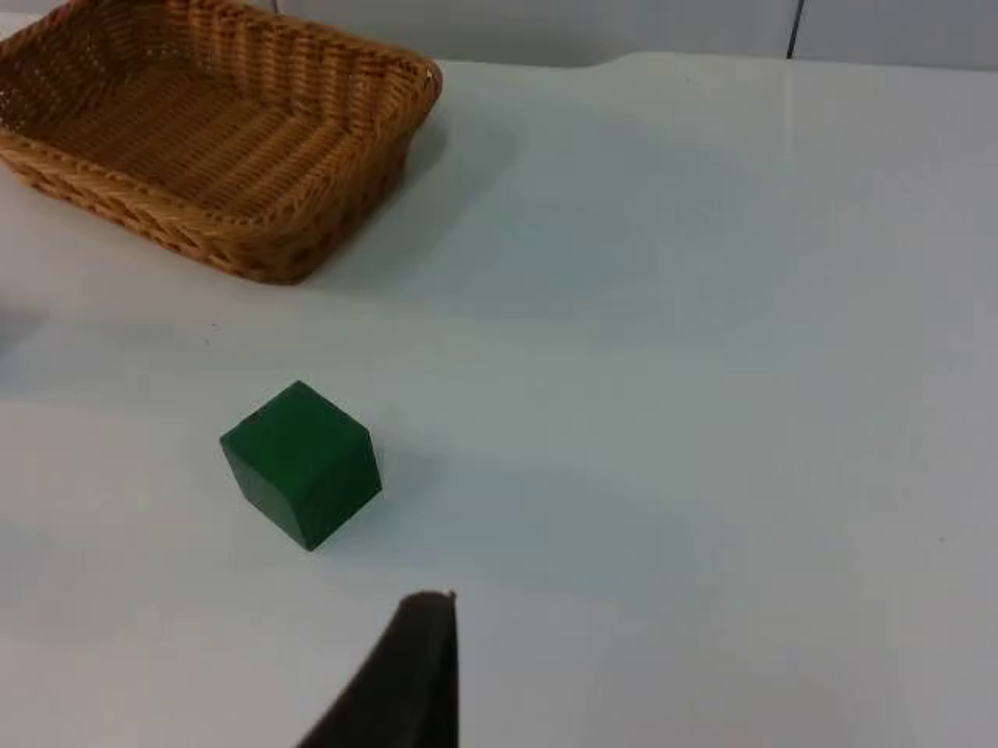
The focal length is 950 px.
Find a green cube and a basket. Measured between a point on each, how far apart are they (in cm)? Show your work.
Green cube: pixel (300, 462), depth ≈ 43.0 cm
Basket: pixel (205, 131), depth ≈ 66.0 cm
Offset in the image plane ≈ 24.1 cm
Depth offset = 66.0 − 43.0 = 23.0 cm
Straight-line distance = √(offset in the image plane² + depth offset²) = √(24.1² + 23.0²) = 33.3 cm
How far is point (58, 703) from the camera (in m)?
0.411
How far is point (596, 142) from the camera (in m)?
0.656
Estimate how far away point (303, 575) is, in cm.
44.6
